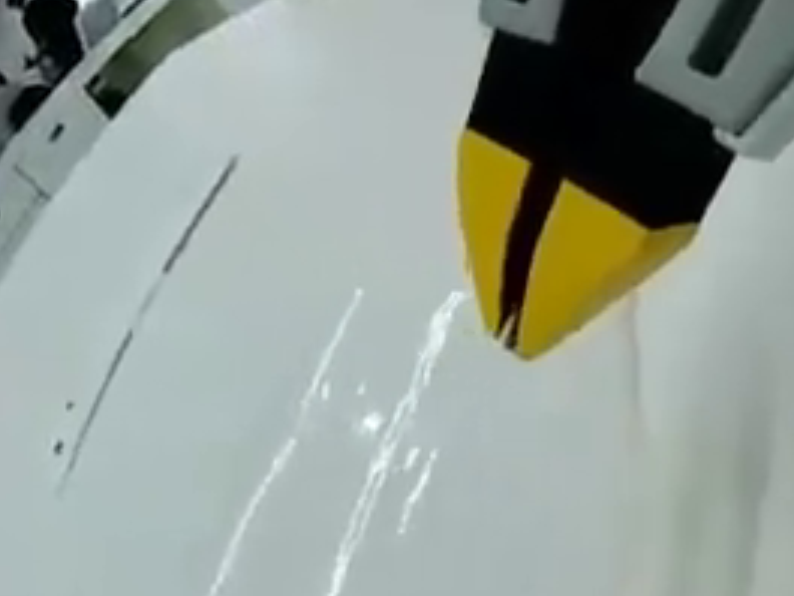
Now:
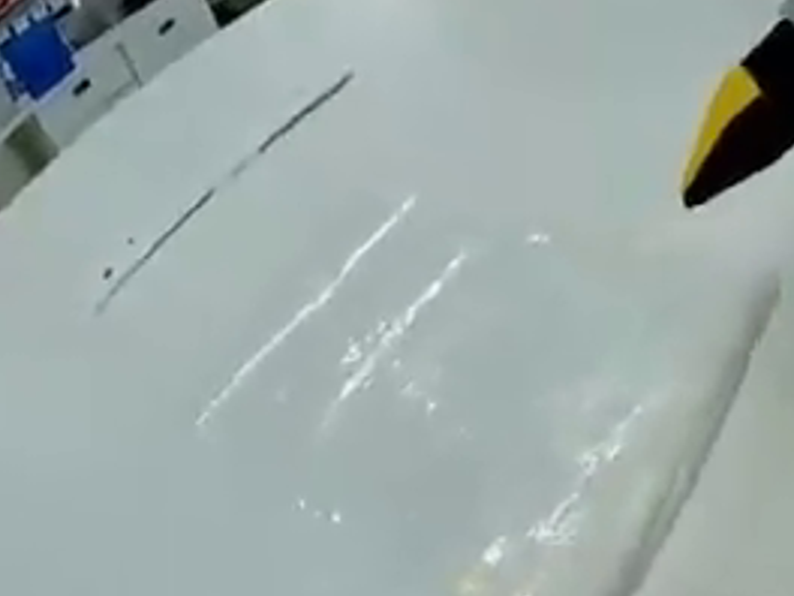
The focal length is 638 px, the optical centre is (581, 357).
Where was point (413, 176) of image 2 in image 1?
[324, 263]
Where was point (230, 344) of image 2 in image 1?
[196, 505]
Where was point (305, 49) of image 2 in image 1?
[187, 134]
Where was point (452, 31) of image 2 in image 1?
[327, 76]
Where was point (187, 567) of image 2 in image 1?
out of view
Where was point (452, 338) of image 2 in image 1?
[413, 455]
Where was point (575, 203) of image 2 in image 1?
hidden
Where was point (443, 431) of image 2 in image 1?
[434, 567]
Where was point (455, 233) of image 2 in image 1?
[383, 325]
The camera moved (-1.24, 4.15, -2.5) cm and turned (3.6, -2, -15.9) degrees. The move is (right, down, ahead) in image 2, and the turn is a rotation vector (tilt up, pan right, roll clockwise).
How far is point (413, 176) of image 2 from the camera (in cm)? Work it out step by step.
In image 1: (324, 263)
Lens distortion: too large to triangulate
Depth by eye ≈ 35.4 cm
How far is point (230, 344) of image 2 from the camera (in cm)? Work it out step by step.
In image 1: (196, 505)
Lens distortion: too large to triangulate
Depth by eye ≈ 28.7 cm
